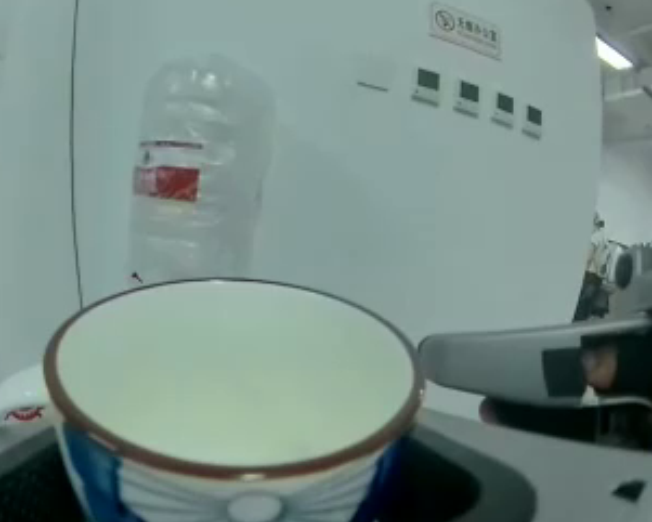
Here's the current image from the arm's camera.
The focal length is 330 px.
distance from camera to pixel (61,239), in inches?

24.3 inches

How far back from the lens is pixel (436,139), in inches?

35.1 inches

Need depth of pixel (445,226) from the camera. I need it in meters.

0.944 meters

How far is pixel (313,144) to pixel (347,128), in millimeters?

100 millimeters

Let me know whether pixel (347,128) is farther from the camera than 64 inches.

No

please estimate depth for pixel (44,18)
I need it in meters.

0.491 meters

